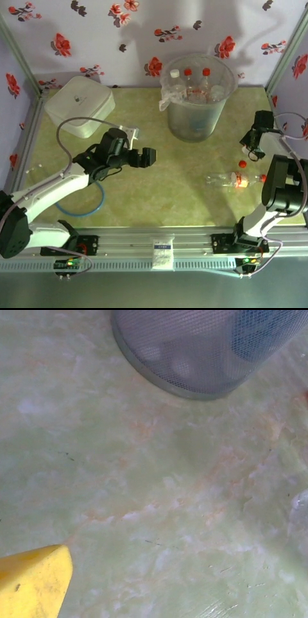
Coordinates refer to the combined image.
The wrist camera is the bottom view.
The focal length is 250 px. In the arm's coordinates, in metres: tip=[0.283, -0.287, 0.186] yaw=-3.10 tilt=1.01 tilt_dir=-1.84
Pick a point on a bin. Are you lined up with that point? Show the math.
Bin: pixel (197, 351)
Going straight down, the gripper lands at: (110, 563)
Offset right in the picture ≈ 0.051 m
Offset up in the picture ≈ 0.221 m
Picture right, in the arm's axes = (cos(yaw), sin(yaw)) = (cos(-3.10), sin(-3.10)) = (-0.999, -0.042)
Picture up, in the arm's axes = (-sin(yaw), cos(yaw)) = (0.042, -0.999)
Move = offset right × picture right + offset up × picture up = 0.051 × (-0.999, -0.042) + 0.221 × (0.042, -0.999) = (-0.042, -0.223) m
Target = tip + move = (0.283, -0.287) + (-0.042, -0.223) = (0.241, -0.510) m
Distance to move = √((-0.042)² + (-0.223)²) = 0.227 m
Lined up (within 0.02 m)? 0.227 ≥ 0.02, so no
